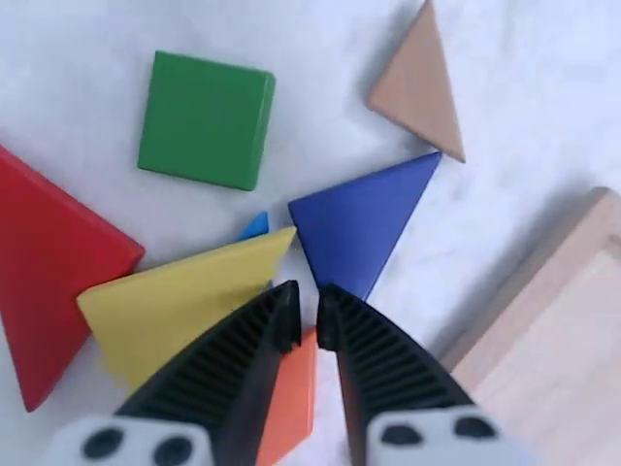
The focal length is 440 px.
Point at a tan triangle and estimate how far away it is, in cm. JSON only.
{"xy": [419, 87], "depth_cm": 12.1}
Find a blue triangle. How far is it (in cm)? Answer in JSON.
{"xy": [359, 223], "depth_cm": 12.7}
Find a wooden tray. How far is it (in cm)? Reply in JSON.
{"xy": [563, 331], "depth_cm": 13.5}
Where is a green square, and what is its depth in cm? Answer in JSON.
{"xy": [206, 118], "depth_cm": 12.4}
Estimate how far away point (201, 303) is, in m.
0.125
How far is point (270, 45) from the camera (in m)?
0.127
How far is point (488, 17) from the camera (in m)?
0.124
